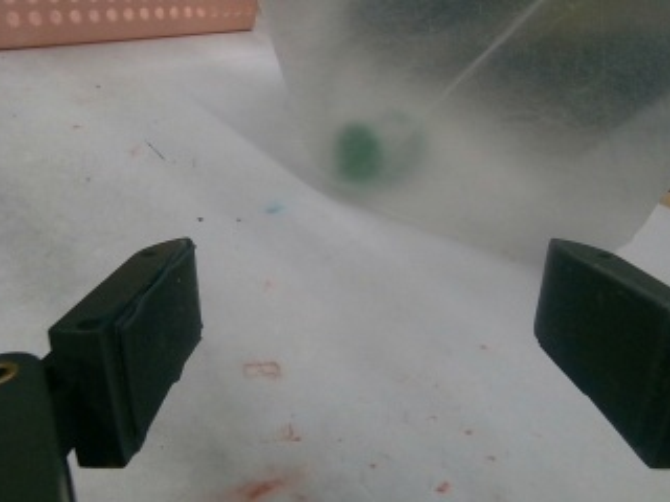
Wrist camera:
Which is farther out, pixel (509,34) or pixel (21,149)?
Pixel (21,149).
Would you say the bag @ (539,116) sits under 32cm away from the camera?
Yes.
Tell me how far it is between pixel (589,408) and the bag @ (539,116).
13.0cm.
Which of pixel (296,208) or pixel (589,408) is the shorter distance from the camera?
Pixel (589,408).
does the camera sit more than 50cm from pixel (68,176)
No.
